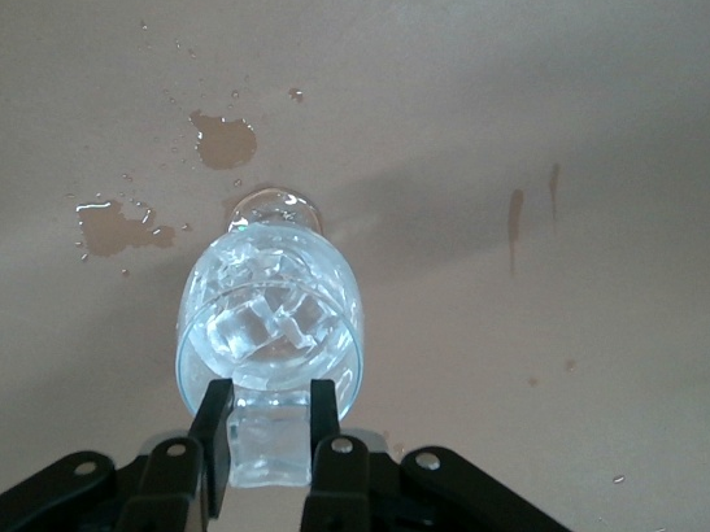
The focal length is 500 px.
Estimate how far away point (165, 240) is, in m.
0.354
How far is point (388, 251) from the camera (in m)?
0.362
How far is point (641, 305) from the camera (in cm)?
38.0
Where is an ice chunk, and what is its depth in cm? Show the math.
Location: (270, 447)
Endpoints: (267, 405), (270, 484)
Size in the image = √((270 - 267)² + (484 - 405)²) = 79 px
Real size ≈ 2.3 cm
Distance from the camera = focal length · real size / size in the image = 500 · 2.3 / 79 = 14.6 cm
